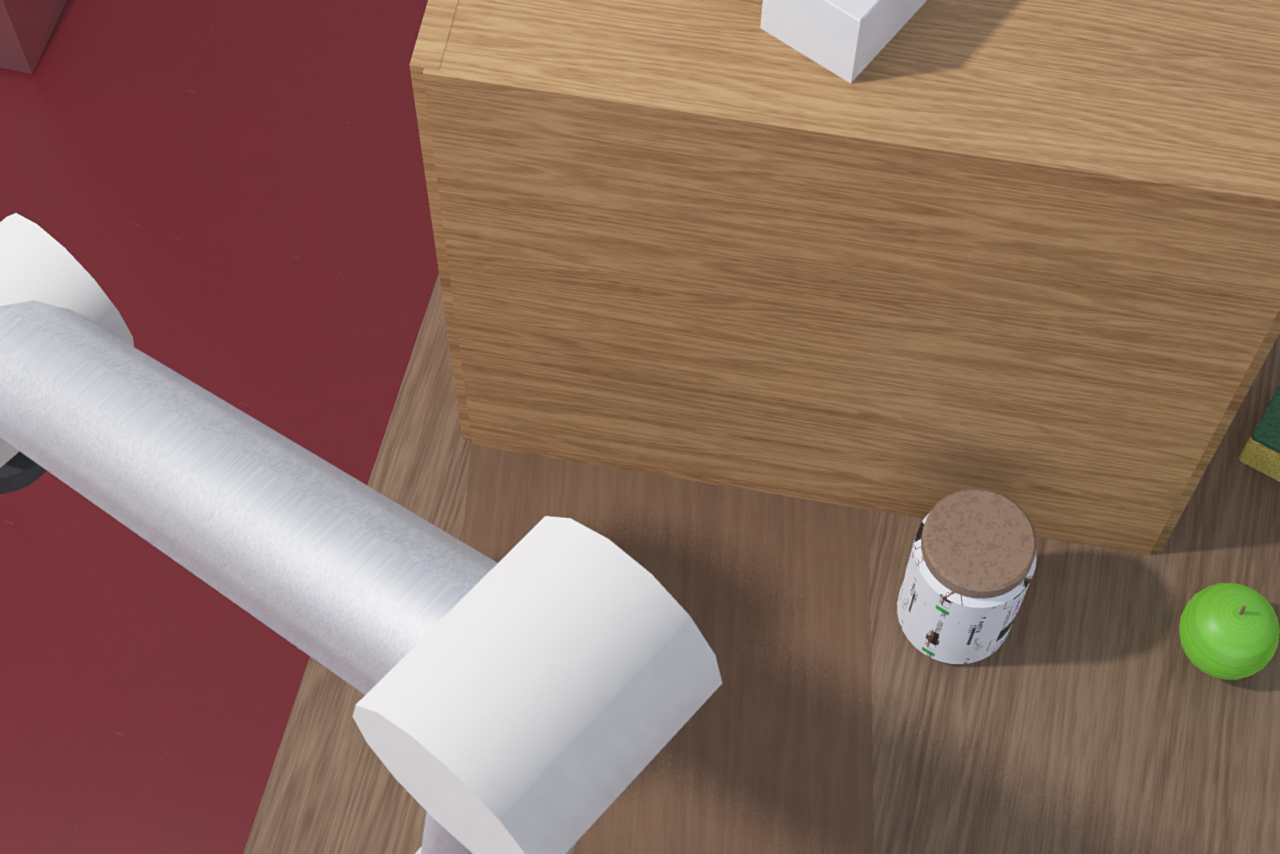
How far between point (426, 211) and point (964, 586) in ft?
4.091

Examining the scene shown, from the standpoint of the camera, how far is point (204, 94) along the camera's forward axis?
8.156 ft

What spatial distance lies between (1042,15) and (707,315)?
0.273 m

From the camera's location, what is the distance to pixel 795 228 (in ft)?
3.840

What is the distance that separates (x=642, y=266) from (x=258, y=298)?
1200 mm

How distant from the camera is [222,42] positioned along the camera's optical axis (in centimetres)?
252.3

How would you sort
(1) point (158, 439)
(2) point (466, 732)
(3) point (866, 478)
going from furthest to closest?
(3) point (866, 478) → (1) point (158, 439) → (2) point (466, 732)

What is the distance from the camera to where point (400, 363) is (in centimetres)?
231.4

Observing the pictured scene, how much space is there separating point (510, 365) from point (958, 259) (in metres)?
0.333

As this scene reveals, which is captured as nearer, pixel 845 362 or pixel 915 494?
pixel 845 362

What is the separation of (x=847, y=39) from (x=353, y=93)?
1.493m

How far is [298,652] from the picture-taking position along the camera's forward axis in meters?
2.151

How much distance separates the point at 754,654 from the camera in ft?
4.606

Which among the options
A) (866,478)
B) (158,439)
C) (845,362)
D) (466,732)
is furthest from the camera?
(866,478)

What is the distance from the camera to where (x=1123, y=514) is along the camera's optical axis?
4.581 feet

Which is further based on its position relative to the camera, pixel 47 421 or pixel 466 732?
pixel 47 421

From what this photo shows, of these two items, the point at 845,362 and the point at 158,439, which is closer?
the point at 158,439

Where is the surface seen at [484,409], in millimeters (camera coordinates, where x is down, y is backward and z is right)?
(-12, -1427, -106)

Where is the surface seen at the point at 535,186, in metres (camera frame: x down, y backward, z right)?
(-0.135, -1.180, -0.059)

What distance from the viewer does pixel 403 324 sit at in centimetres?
233.8

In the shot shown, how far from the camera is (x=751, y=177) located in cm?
113.5

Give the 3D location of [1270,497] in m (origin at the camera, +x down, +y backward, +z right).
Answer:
(0.049, -1.463, 0.440)

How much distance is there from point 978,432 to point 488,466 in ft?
1.148
